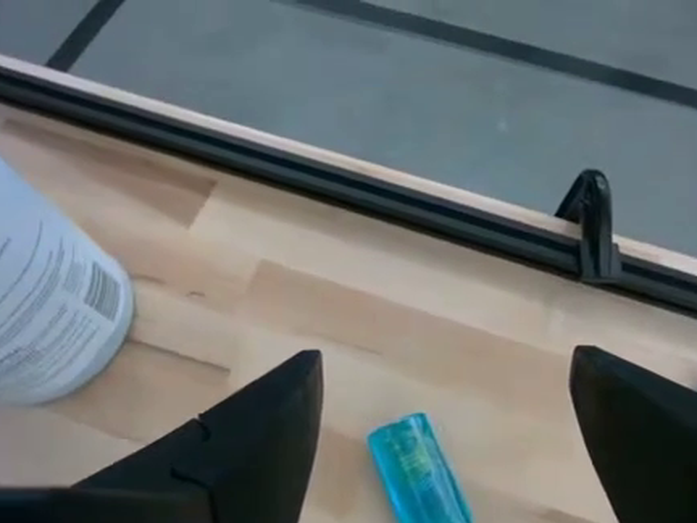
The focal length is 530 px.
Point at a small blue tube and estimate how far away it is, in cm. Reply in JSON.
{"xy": [423, 481], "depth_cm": 27.7}
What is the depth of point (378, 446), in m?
0.29
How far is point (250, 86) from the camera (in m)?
1.56
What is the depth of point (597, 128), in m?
1.53
